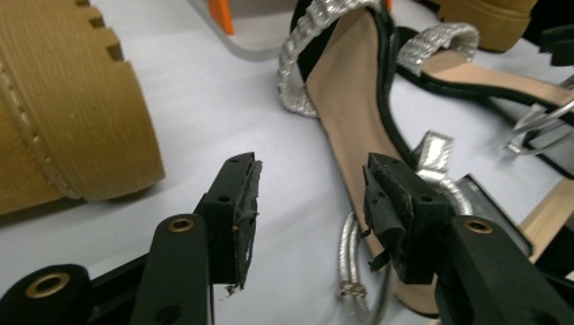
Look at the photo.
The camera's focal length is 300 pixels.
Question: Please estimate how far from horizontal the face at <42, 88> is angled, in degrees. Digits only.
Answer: 29

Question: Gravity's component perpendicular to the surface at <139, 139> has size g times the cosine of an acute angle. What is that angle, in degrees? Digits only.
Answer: 70

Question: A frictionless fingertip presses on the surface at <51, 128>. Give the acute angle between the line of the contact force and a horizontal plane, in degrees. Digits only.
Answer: 38

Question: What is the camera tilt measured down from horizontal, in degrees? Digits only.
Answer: 50

